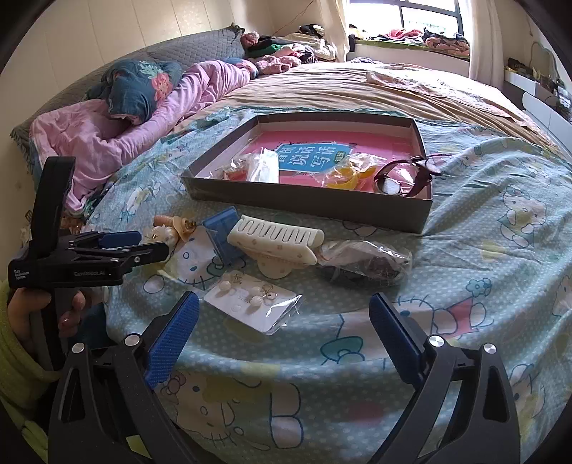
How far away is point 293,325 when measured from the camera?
138 millimetres

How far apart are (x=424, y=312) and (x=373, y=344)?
4.3 centimetres

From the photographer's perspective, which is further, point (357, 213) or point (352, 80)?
point (352, 80)

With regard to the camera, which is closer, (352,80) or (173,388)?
(173,388)

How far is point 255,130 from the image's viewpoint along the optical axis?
0.398 meters

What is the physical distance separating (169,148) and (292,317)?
55.1 cm

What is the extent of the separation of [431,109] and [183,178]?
57.0 cm

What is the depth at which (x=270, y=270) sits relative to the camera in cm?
18.5

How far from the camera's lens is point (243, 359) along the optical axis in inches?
5.27

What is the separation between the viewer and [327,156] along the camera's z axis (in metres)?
0.288

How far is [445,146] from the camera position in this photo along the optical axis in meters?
0.261

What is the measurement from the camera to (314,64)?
130.0 centimetres

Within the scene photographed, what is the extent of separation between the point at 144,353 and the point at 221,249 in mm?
127

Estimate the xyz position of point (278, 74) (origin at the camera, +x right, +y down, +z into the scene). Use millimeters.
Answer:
(-35, -1030, 1135)

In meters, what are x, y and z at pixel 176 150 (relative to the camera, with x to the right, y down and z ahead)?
(-0.271, -0.213, 0.477)

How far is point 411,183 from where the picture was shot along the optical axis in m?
0.221

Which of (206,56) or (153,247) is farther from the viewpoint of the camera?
(206,56)

